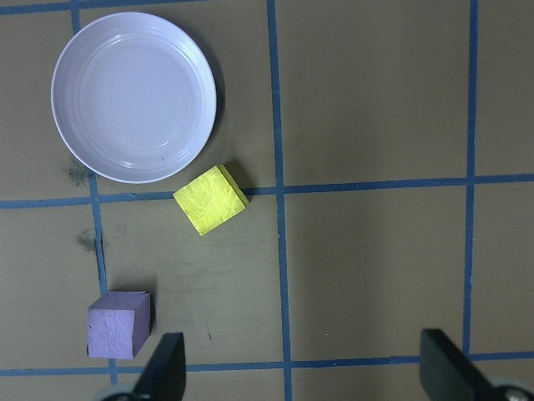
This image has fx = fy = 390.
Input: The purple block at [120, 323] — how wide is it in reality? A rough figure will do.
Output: Maybe 8 centimetres.
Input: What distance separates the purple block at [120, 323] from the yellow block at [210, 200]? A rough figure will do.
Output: Somewhere around 18 centimetres.
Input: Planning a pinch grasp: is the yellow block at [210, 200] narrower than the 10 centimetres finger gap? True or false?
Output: true
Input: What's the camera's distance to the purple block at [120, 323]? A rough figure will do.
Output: About 46 centimetres.
